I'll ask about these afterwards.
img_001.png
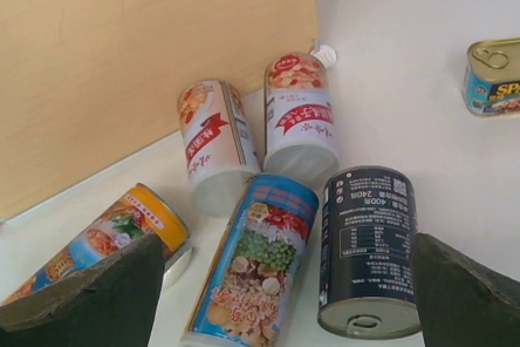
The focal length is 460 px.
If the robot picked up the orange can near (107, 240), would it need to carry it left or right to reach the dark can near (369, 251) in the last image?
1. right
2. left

1

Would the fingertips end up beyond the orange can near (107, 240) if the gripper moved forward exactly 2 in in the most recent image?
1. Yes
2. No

2

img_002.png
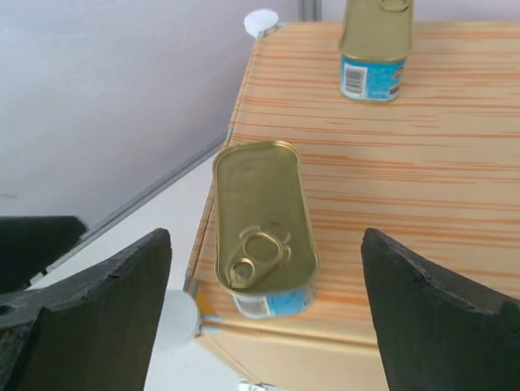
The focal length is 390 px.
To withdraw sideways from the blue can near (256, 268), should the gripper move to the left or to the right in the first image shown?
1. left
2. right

2

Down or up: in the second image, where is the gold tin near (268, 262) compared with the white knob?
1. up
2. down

2

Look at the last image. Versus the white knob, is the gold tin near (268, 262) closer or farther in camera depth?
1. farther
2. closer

2

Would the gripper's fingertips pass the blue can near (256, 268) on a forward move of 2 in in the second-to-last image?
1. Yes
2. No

2

